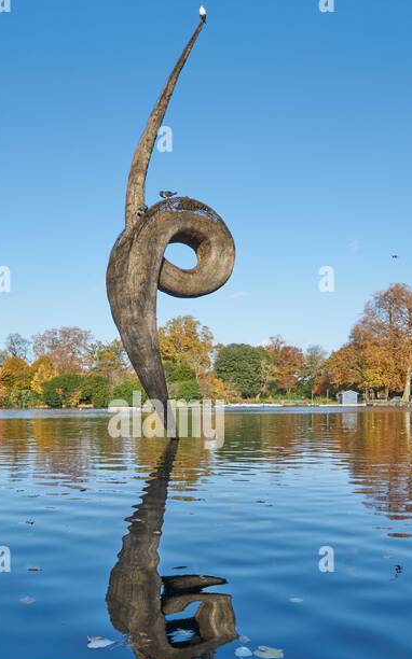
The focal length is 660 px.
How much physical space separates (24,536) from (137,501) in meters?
3.00

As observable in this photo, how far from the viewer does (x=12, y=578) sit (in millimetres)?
5987

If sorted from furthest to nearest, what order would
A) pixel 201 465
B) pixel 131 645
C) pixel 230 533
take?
1. pixel 201 465
2. pixel 230 533
3. pixel 131 645

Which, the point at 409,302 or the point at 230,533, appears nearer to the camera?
the point at 230,533

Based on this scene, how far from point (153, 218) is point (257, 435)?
1382cm

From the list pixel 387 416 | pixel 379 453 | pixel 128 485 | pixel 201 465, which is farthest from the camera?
pixel 387 416

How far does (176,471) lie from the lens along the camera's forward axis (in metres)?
15.0

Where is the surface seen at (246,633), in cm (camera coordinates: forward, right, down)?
(453, 31, 224)

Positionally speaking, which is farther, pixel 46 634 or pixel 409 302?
pixel 409 302

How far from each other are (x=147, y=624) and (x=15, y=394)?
72328mm

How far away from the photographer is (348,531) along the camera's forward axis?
829 cm

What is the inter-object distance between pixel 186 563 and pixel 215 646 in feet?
7.73

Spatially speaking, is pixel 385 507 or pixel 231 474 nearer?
pixel 385 507

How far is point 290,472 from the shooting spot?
14934 millimetres

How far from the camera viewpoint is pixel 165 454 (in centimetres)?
1907

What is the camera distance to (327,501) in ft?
35.2

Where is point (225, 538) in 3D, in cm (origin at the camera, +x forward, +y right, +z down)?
(784, 25, 260)

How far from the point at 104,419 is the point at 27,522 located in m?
33.6

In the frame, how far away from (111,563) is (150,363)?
10.1 m

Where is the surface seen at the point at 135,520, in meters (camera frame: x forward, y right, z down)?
(8.93, -1.00, 2.71)

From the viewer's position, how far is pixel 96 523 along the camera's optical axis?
8727 millimetres

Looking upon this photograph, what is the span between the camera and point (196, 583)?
19.1 ft

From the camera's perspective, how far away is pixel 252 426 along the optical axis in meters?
34.7
